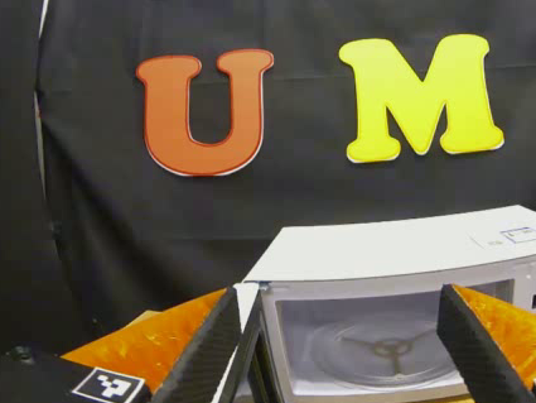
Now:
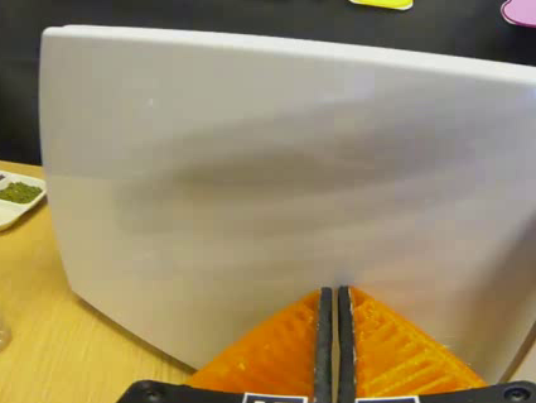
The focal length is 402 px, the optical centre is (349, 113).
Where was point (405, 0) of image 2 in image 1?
[497, 139]
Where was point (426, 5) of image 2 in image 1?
[517, 138]
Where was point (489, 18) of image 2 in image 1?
out of view
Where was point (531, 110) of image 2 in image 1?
out of view
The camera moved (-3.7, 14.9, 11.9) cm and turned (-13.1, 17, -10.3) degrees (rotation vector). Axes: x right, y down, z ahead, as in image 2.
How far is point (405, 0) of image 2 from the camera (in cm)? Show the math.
In image 1: (497, 139)
Lens distortion: too large to triangulate
Depth by eye ~ 75.9 cm
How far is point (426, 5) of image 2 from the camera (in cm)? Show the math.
In image 1: (517, 138)
Lens distortion: too large to triangulate
Depth by eye ~ 77.1 cm
